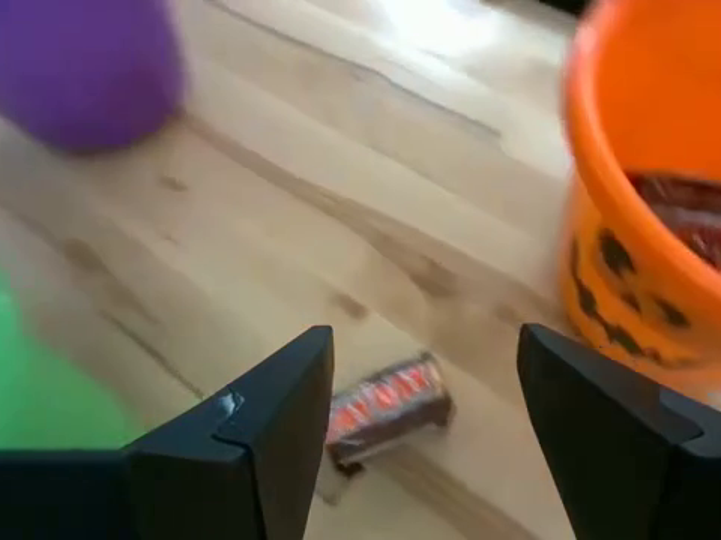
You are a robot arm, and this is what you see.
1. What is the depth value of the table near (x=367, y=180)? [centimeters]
30.2
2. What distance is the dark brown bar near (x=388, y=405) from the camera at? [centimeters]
22.1
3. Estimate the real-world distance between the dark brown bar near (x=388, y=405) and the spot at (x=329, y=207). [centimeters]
12.8
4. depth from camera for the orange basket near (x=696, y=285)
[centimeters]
11.8
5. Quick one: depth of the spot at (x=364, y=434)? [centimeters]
21.8
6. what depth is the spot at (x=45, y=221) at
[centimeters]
31.3
